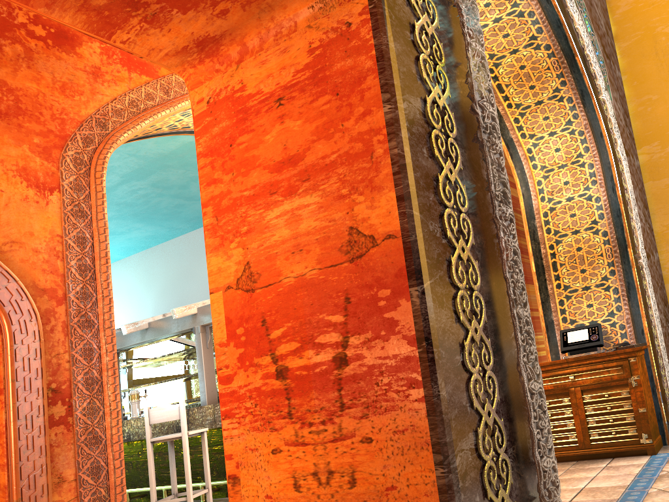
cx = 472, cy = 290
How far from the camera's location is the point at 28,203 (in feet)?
12.6

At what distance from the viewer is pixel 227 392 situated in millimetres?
2434

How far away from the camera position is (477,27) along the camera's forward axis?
2.76 metres

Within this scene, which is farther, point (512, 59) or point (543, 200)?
point (543, 200)

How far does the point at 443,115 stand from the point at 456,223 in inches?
20.2

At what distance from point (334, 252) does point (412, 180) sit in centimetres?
42

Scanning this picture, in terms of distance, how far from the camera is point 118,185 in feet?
25.4

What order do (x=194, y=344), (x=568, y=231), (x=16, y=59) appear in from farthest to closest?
(x=194, y=344) > (x=568, y=231) > (x=16, y=59)

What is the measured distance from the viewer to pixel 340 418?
2.14m

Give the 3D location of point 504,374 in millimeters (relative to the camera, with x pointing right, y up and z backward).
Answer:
(163, -370, -2457)

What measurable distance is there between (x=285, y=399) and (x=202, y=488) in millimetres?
5980

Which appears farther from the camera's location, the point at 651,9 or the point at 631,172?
the point at 651,9

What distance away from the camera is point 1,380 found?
3512 mm

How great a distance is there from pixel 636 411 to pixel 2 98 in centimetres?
572

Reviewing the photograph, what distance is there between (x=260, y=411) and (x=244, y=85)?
4.72ft

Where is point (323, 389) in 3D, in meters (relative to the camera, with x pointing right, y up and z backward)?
(-0.56, -0.39, -2.18)

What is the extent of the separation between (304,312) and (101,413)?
269 cm

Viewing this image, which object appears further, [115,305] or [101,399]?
[115,305]

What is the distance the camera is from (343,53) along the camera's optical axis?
222 centimetres

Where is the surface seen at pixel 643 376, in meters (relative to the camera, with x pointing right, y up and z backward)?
(1.76, -0.85, -5.57)

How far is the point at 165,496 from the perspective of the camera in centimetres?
752

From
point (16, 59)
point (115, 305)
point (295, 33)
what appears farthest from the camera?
point (115, 305)

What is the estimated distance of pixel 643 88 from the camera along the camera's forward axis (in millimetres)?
8014
